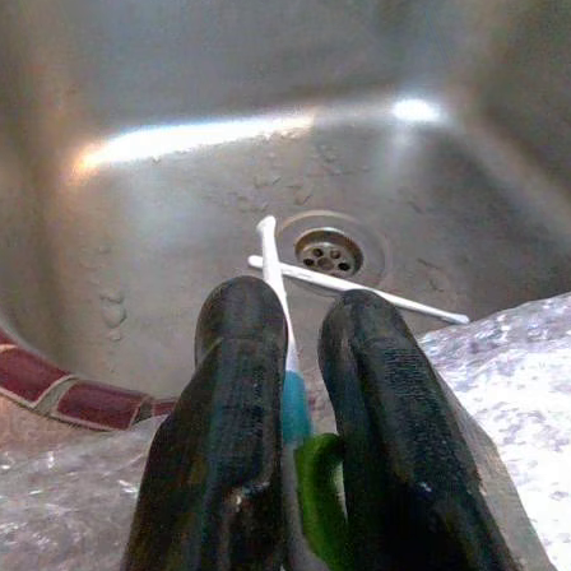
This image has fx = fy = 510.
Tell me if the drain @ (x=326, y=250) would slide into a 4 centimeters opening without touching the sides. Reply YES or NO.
NO
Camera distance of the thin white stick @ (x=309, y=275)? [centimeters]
It's about 36.5 centimeters away.
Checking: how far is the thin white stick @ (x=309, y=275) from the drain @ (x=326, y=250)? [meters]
Straight line: 0.030 meters.
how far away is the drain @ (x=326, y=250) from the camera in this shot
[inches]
It's about 15.1 inches away.
